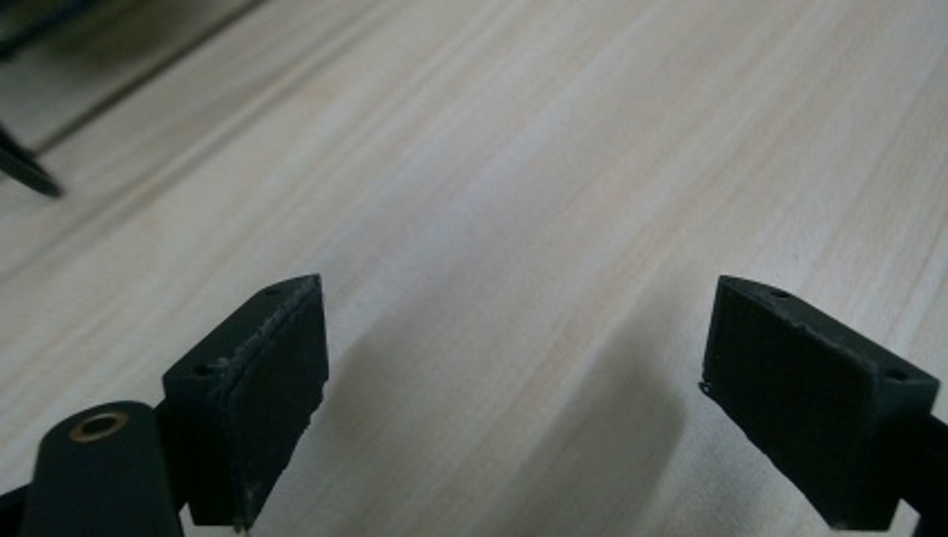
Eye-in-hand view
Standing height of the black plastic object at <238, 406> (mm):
43
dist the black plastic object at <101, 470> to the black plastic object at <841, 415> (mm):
106
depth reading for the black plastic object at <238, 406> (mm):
72
